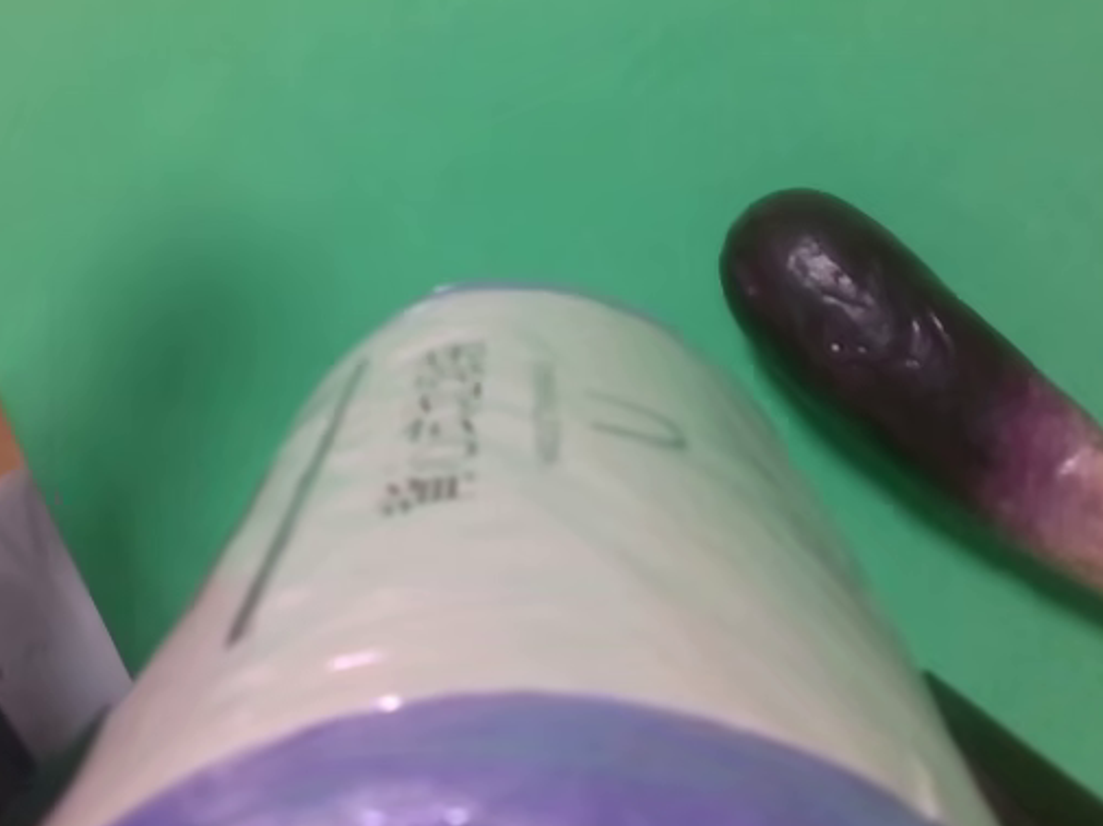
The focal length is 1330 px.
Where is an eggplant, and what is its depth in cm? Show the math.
Position in the image: (826, 289)
Edges: (914, 469), (1017, 351)
Size in pixels = √((1017 − 914)² + (469 − 351)²) = 157 px
Physical size ≈ 3.7 cm
Depth = focal length × physical size ÷ size in pixels = 1330 × 3.7 ÷ 157 = 31.3 cm
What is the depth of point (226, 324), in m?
0.438
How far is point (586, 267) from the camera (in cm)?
39.5
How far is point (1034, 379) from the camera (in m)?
0.319
